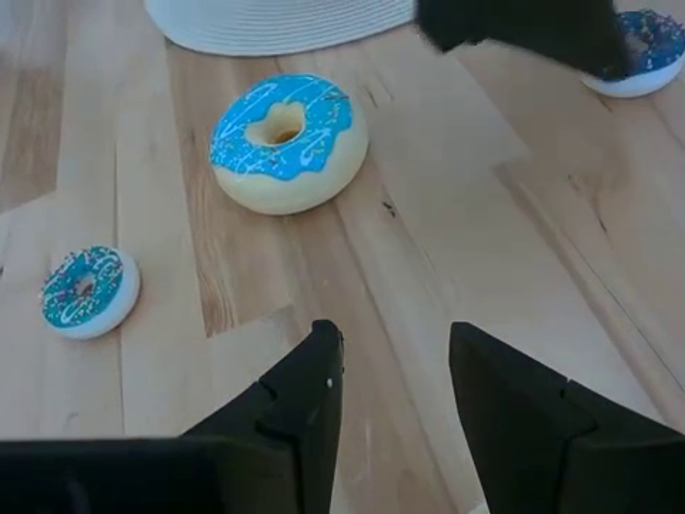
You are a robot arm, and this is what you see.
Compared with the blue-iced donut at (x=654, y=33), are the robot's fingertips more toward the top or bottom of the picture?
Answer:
Bottom.
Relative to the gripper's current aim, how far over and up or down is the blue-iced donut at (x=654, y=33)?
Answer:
Right: 132 mm and up: 80 mm.
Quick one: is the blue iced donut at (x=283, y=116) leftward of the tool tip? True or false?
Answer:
True.
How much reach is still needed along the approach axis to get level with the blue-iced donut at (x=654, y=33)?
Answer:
148 mm.
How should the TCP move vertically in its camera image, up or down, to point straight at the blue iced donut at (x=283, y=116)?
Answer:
Up.
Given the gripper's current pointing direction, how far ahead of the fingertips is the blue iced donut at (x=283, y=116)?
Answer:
157 mm.
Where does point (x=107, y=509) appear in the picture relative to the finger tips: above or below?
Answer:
Below.
